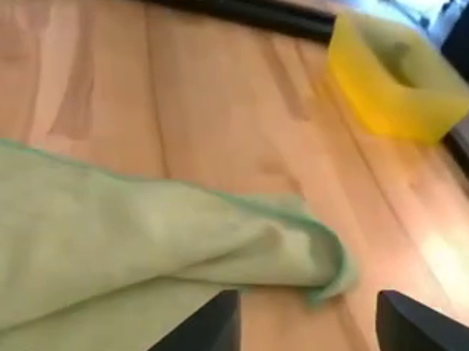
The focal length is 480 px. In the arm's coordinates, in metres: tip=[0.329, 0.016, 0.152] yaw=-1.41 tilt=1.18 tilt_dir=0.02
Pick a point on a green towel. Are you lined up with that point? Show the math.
Green towel: pixel (12, 268)
Where the gripper would land if lowered vertically: below the image
Error right in the image ≈ -0.111 m
Error up in the image ≈ 0.103 m
Image right, in the arm's axes = (cos(yaw), sin(yaw)) = (cos(-1.41), sin(-1.41)) = (0.160, -0.987)
Image up, in the arm's axes = (-sin(yaw), cos(yaw)) = (0.987, 0.160)
Move = error right × image right + error up × image up = -0.111 × (0.160, -0.987) + 0.103 × (0.987, 0.160) = (0.084, 0.126) m
Goal = tip + move = (0.329, 0.016) + (0.084, 0.126) = (0.413, 0.142) m
Length of the move = √(0.084² + 0.126²) = 0.151 m
Lined up (within 0.02 m)? 0.151 ≥ 0.02, so no
